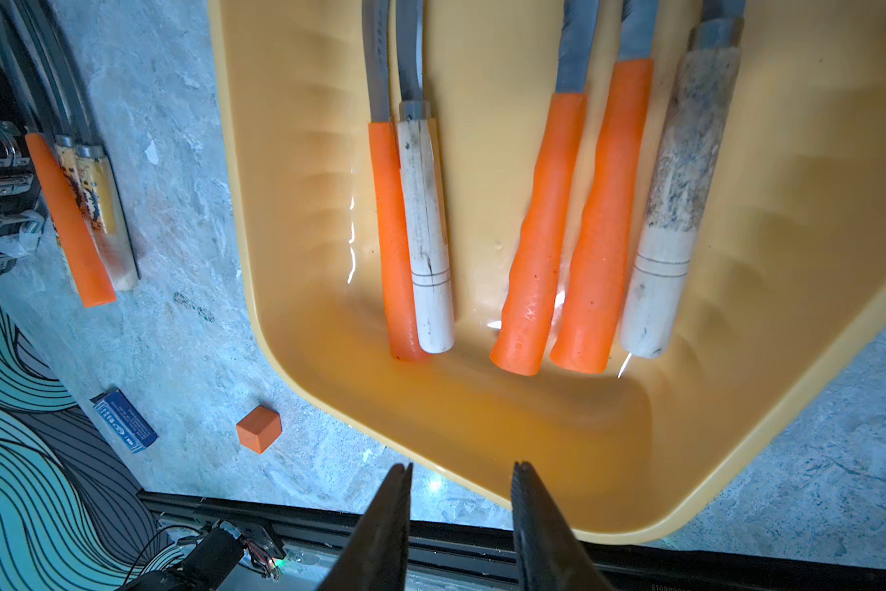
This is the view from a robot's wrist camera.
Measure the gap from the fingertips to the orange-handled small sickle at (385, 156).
155 millimeters
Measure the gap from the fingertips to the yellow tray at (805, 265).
136 millimeters
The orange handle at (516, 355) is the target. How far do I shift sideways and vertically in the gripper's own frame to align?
right: 35 millimeters / down: 32 millimeters
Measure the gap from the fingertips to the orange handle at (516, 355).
110 millimeters
